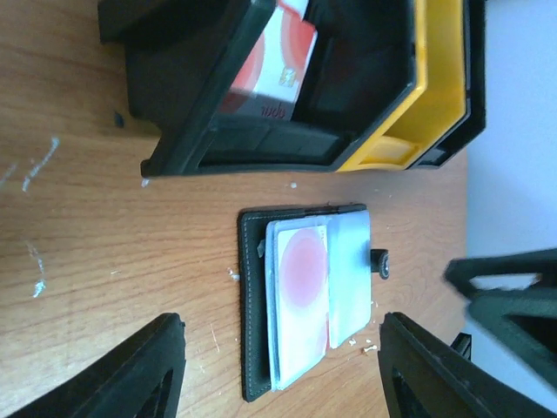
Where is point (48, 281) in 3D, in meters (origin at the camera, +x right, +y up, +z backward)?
(-0.076, -0.024, -0.113)

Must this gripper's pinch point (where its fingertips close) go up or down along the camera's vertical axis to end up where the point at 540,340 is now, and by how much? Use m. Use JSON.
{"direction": "down", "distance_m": 0.030}

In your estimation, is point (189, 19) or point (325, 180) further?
point (325, 180)

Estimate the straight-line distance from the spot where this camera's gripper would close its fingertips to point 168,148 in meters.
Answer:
0.064

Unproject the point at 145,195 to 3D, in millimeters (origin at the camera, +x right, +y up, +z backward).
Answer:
(-54, 6, -140)

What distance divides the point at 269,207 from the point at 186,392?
0.342 feet

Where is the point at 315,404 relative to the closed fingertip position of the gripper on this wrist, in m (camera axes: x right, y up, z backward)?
(0.028, -0.106, -0.151)

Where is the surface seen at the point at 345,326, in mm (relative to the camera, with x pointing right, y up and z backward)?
(53, -89, -257)

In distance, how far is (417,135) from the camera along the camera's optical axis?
27.0 cm

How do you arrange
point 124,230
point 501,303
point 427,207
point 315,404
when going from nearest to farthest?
point 124,230
point 501,303
point 315,404
point 427,207

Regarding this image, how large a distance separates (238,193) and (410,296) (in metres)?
0.317

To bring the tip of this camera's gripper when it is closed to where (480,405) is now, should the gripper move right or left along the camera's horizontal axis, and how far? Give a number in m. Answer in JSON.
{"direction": "right", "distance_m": 0.030}

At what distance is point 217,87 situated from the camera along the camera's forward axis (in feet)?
0.304

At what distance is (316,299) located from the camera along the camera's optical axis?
0.724 feet

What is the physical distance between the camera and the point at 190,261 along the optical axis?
158 millimetres

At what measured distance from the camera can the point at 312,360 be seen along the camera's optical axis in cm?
21.6

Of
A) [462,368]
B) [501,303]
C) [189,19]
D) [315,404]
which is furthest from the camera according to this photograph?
[315,404]

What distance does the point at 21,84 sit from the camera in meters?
0.107

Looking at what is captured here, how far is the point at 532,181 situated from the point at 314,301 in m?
0.652

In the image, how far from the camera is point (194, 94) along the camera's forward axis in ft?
0.305

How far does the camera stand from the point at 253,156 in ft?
0.464

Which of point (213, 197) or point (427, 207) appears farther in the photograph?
point (427, 207)

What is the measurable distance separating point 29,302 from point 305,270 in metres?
0.141

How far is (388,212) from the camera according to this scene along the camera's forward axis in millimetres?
353

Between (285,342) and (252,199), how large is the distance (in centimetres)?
8.4

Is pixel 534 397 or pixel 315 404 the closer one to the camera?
pixel 315 404

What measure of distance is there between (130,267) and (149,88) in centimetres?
6.9
